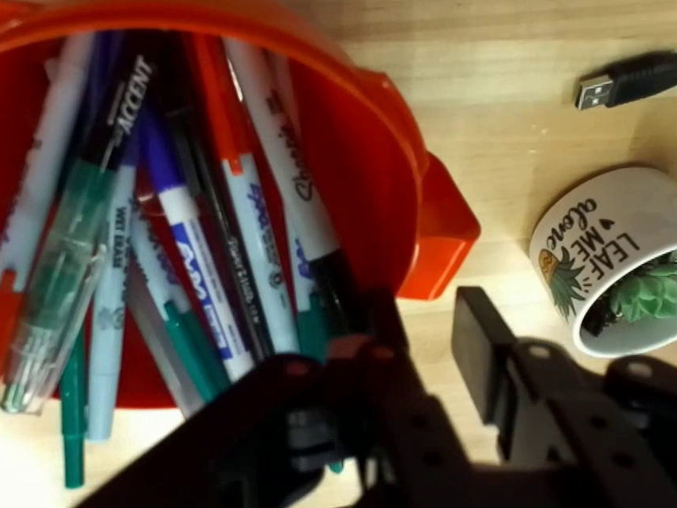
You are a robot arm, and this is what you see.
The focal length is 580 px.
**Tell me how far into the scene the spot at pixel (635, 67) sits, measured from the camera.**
23.4 centimeters from the camera.

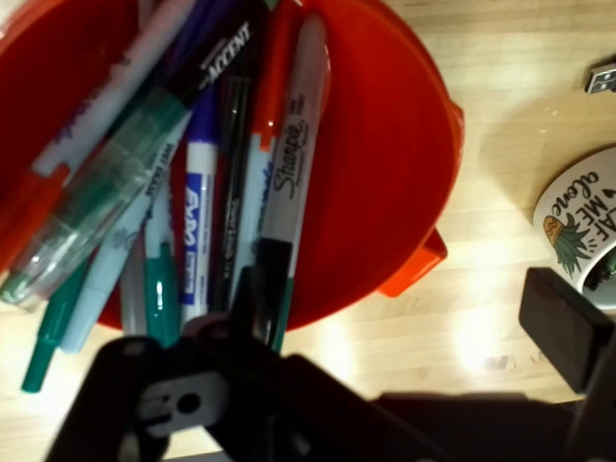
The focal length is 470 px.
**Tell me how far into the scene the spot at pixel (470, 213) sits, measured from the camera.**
27.8 centimeters from the camera.

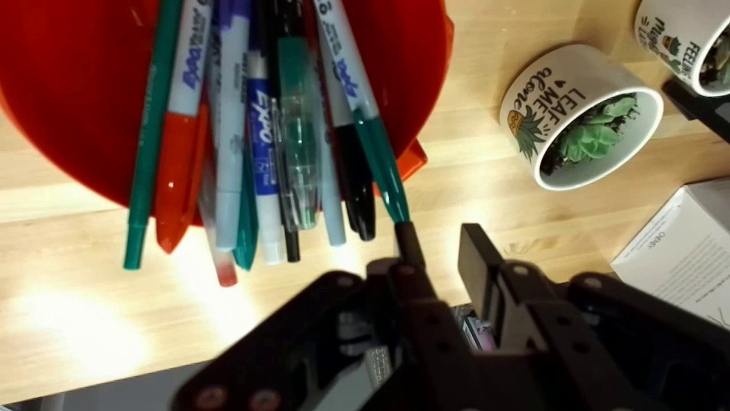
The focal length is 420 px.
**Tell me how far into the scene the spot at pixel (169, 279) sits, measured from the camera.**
33.2 centimeters from the camera.

